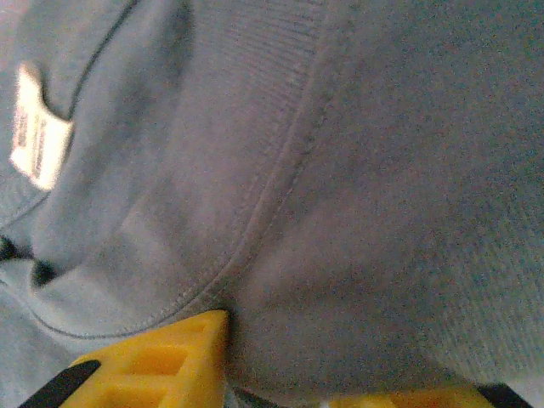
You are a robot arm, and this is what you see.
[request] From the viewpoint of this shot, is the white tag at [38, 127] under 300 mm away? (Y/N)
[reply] Y
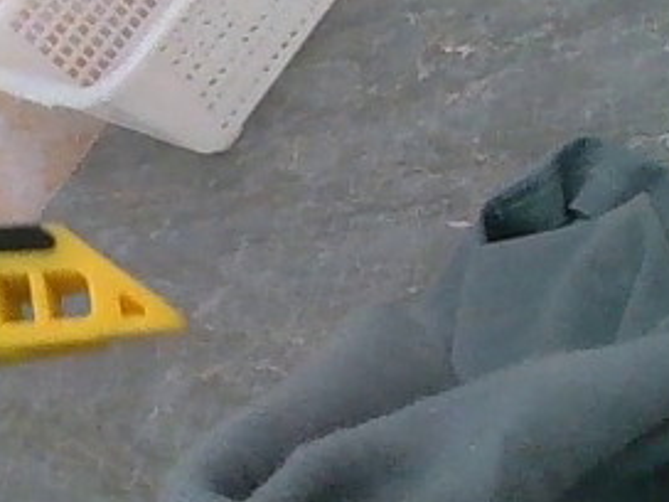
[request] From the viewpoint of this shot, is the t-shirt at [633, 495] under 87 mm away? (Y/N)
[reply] N
